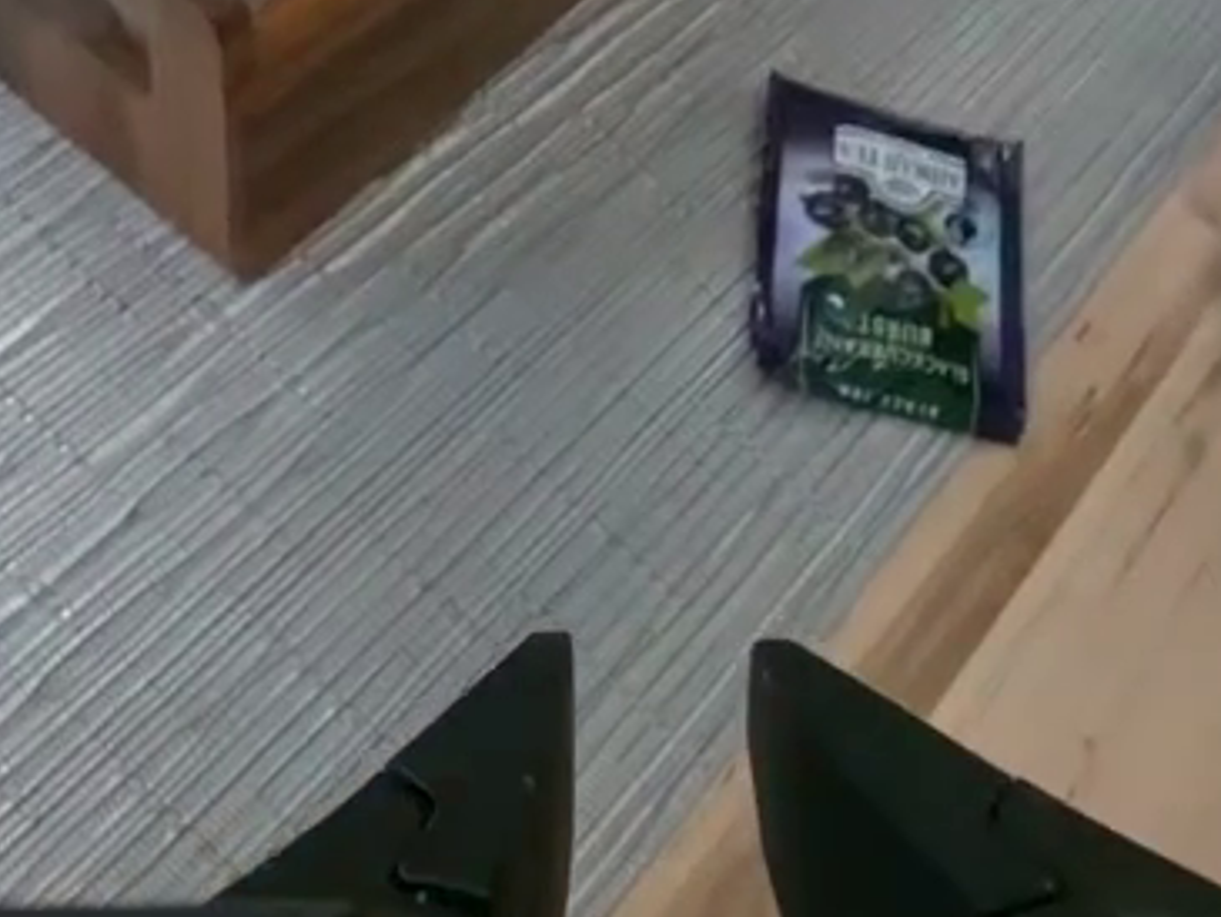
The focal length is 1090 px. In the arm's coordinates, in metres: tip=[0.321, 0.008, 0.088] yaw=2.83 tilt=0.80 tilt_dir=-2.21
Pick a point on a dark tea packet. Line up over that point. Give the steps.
Dark tea packet: pixel (884, 326)
Spot straight below the gripper: (493, 799)
Error right in the image ≈ 0.079 m
Error up in the image ≈ 0.100 m
Image right, in the arm's axes = (cos(yaw), sin(yaw)) = (cos(2.83), sin(2.83)) = (-0.952, 0.307)
Image up, in the arm's axes = (-sin(yaw), cos(yaw)) = (-0.307, -0.952)
Move = error right × image right + error up × image up = 0.079 × (-0.952, 0.307) + 0.100 × (-0.307, -0.952) = (-0.106, -0.071) m
New position = tip + move = (0.321, 0.008) + (-0.106, -0.071) = (0.215, -0.063) m
Distance to move = √((-0.106)² + (-0.071)²) = 0.128 m
Lined up before the move (within 0.02 m)? 0.128 ≥ 0.02, so no
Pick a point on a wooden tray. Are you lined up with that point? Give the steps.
Wooden tray: pixel (245, 105)
Spot straight below the gripper: (493, 799)
Error right in the image ≈ -0.052 m
Error up in the image ≈ 0.090 m
Image right, in the arm's axes = (cos(yaw), sin(yaw)) = (cos(2.83), sin(2.83)) = (-0.952, 0.307)
Image up, in the arm's axes = (-sin(yaw), cos(yaw)) = (-0.307, -0.952)
Move = error right × image right + error up × image up = -0.052 × (-0.952, 0.307) + 0.090 × (-0.307, -0.952) = (0.022, -0.102) m
New position = tip + move = (0.321, 0.008) + (0.022, -0.102) = (0.343, -0.094) m
Distance to move = √(0.022² + (-0.102)²) = 0.104 m
Lined up (within 0.02 m)? 0.104 ≥ 0.02, so no
